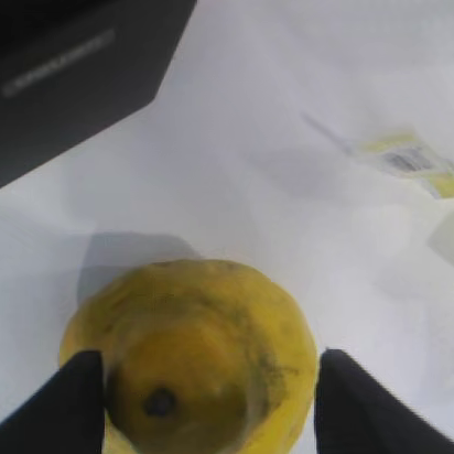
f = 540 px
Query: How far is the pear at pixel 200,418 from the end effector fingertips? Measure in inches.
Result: 0.7 in
